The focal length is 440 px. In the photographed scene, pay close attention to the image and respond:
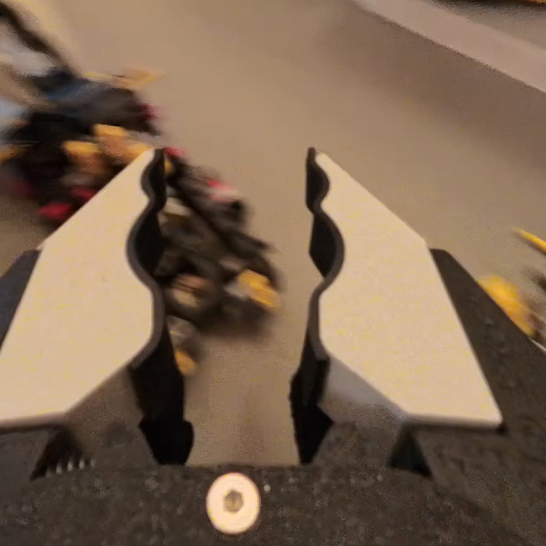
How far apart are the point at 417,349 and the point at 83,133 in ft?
0.652

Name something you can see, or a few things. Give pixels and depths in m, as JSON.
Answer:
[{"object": "model", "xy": [205, 255], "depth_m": 0.215}]

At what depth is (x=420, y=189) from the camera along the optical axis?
265 millimetres

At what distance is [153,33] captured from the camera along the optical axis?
1.112 feet

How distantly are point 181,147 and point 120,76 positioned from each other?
8.6 cm

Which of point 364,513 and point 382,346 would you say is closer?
point 364,513

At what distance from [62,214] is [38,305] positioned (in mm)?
143

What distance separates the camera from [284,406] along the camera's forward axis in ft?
0.692

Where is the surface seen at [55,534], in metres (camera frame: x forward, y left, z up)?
(0.051, 0.024, -0.027)

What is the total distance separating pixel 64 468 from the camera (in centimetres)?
6.7

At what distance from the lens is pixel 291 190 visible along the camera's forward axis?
0.871 feet

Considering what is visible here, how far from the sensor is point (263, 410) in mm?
210

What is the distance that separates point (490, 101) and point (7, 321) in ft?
1.068

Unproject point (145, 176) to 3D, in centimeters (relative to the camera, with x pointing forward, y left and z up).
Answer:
(11.3, 3.4, 2.6)

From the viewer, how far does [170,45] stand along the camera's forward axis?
1.084 ft

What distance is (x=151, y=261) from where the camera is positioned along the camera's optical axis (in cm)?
10.7
